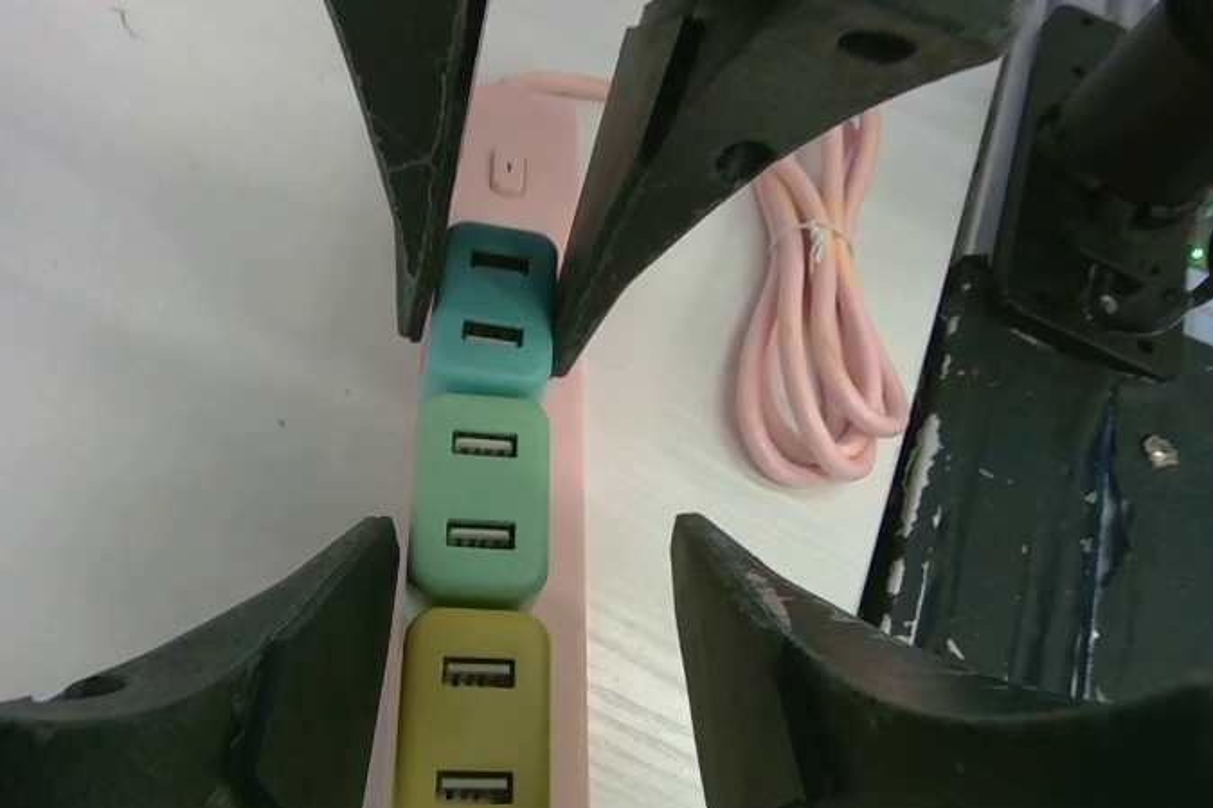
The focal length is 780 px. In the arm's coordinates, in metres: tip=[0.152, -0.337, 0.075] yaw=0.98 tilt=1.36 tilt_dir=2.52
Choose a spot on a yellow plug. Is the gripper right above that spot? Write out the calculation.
Yellow plug: at (472, 745)
Spot straight below the gripper: (534, 531)
Offset right in the image ~ -0.011 m
Offset up in the image ~ -0.040 m
Image right, in the arm's axes = (cos(yaw), sin(yaw)) = (cos(0.98), sin(0.98)) = (0.557, 0.830)
Image up, in the arm's axes = (-sin(yaw), cos(yaw)) = (-0.830, 0.557)
Move = offset right * image right + offset up * image up = -0.011 * (0.557, 0.830) + (-0.040) * (-0.830, 0.557) = (0.027, -0.031) m
New position = tip + move = (0.152, -0.337) + (0.027, -0.031) = (0.179, -0.368) m
Distance to move = sqrt(0.027**2 + (-0.031)**2) = 0.041 m
Lined up (within 0.02 m)? 0.041 >= 0.02, so no
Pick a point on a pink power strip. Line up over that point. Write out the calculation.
Pink power strip: at (519, 161)
Spot straight below the gripper: (534, 531)
Offset right in the image ~ 0.000 m
Offset up in the image ~ 0.131 m
Image right, in the arm's axes = (cos(yaw), sin(yaw)) = (cos(0.98), sin(0.98)) = (0.557, 0.830)
Image up, in the arm's axes = (-sin(yaw), cos(yaw)) = (-0.830, 0.557)
Move = offset right * image right + offset up * image up = 0.000 * (0.557, 0.830) + 0.131 * (-0.830, 0.557) = (-0.109, 0.073) m
New position = tip + move = (0.152, -0.337) + (-0.109, 0.073) = (0.043, -0.264) m
Distance to move = sqrt((-0.109)**2 + 0.073**2) = 0.131 m
Lined up before the move (within 0.02 m)? 0.131 >= 0.02, so no
